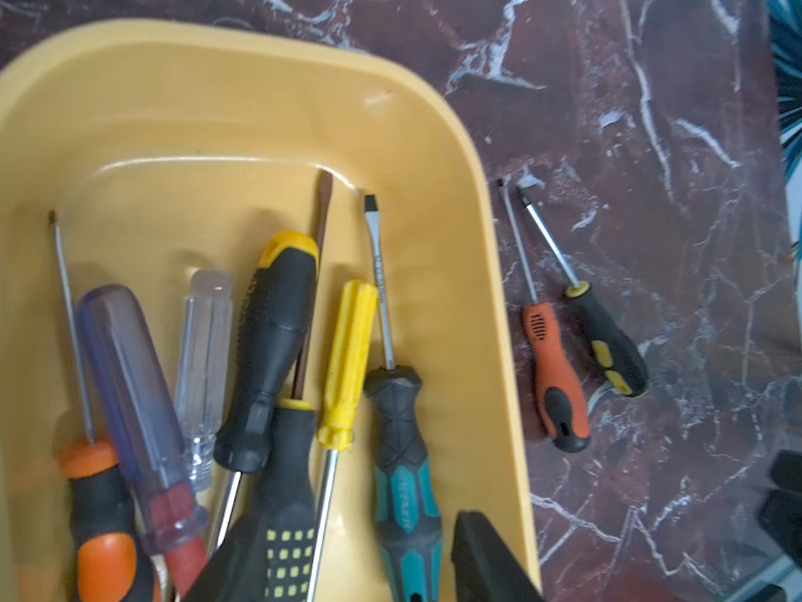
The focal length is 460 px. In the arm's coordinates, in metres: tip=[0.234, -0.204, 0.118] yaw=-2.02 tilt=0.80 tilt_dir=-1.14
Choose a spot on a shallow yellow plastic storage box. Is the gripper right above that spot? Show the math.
Shallow yellow plastic storage box: pixel (171, 132)
Where the gripper would land: (228, 445)
Gap right in the picture: about -0.025 m
Gap up in the picture: about 0.107 m
Picture right, in the arm's axes = (cos(yaw), sin(yaw)) = (cos(-2.02), sin(-2.02)) = (-0.434, -0.901)
Picture up, in the arm's axes = (-sin(yaw), cos(yaw)) = (0.901, -0.434)
Move = gap right * picture right + gap up * picture up = -0.025 * (-0.434, -0.901) + 0.107 * (0.901, -0.434) = (0.107, -0.024) m
New position = tip + move = (0.234, -0.204) + (0.107, -0.024) = (0.341, -0.228) m
Distance to move = sqrt(0.107^2 + (-0.024)^2) = 0.110 m
Lined up (within 0.02 m)? 0.110 >= 0.02, so no
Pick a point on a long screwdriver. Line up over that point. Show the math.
Long screwdriver: pixel (408, 516)
Where the gripper would land: (228, 445)
Gap right in the picture: about 0.073 m
Gap up in the picture: about -0.035 m
Picture right, in the arm's axes = (cos(yaw), sin(yaw)) = (cos(-2.02), sin(-2.02)) = (-0.434, -0.901)
Picture up, in the arm's axes = (-sin(yaw), cos(yaw)) = (0.901, -0.434)
Move = gap right * picture right + gap up * picture up = 0.073 * (-0.434, -0.901) + (-0.035) * (0.901, -0.434) = (-0.063, -0.051) m
New position = tip + move = (0.234, -0.204) + (-0.063, -0.051) = (0.171, -0.255) m
Distance to move = sqrt((-0.063)^2 + (-0.051)^2) = 0.081 m
Lined up to begin with (within 0.02 m)? 0.081 >= 0.02, so no
